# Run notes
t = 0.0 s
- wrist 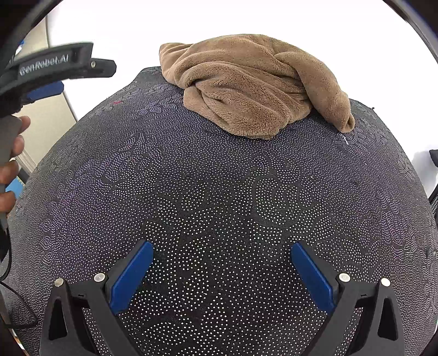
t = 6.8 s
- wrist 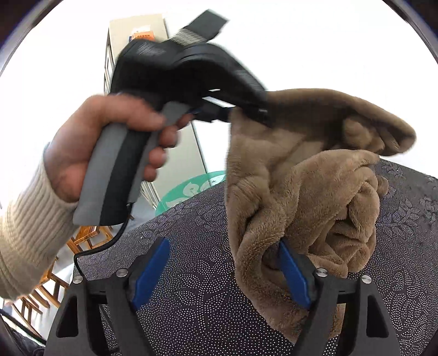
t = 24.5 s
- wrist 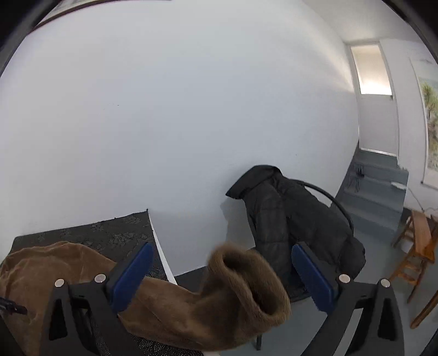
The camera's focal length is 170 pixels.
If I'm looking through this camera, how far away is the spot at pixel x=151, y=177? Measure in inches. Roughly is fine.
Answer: 26 inches
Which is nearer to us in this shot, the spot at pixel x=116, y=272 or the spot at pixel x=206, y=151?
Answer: the spot at pixel x=116, y=272
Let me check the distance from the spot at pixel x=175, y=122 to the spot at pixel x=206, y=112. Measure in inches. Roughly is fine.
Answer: 6 inches
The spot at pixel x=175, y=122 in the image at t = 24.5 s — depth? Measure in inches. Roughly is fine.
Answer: 26 inches
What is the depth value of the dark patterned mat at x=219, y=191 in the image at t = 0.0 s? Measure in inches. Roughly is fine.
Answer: 6 inches
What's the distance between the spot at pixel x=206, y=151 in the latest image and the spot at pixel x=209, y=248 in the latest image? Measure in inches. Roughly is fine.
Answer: 21 inches
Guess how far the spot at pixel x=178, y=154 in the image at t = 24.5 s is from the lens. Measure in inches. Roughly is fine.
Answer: 27 inches
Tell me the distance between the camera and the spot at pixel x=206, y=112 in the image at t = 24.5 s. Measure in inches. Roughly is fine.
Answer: 27 inches
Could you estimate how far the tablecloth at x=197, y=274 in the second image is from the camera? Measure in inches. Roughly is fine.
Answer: 10 inches
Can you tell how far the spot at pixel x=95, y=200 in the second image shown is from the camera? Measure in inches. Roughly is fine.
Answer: 4 inches
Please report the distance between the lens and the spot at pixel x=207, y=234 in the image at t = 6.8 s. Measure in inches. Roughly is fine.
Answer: 13 inches
